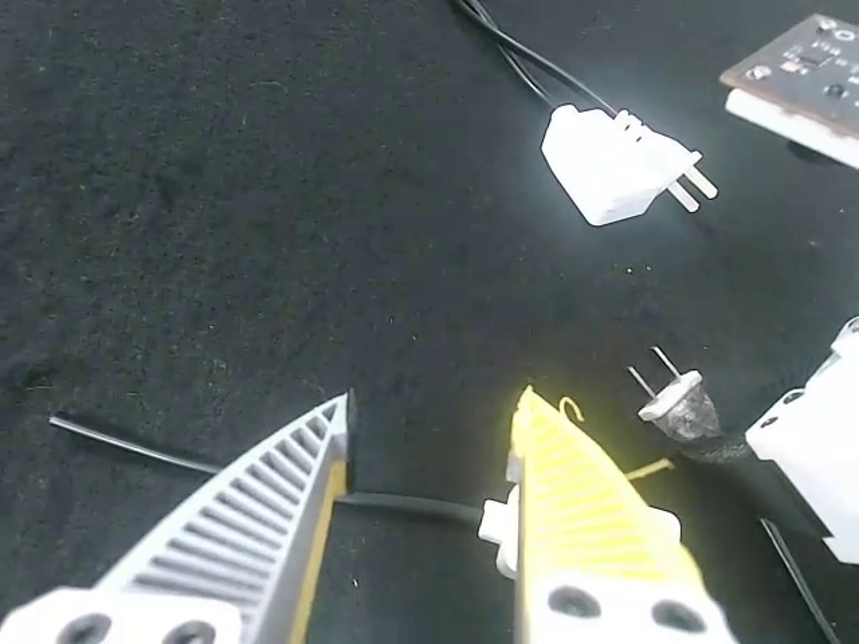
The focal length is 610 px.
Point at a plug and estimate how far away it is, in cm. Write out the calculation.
Location: (612, 164)
Edges: (552, 169), (686, 149)
Apparent span = √((686 - 552)² + (169 - 149)²) = 135 px
Real span ≈ 5.4 cm
Depth = focal length × real span / apparent span = 610 × 5.4 / 135 = 24.4 cm
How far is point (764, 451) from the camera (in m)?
0.16
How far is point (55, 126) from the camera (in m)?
0.24
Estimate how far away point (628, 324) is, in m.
0.23
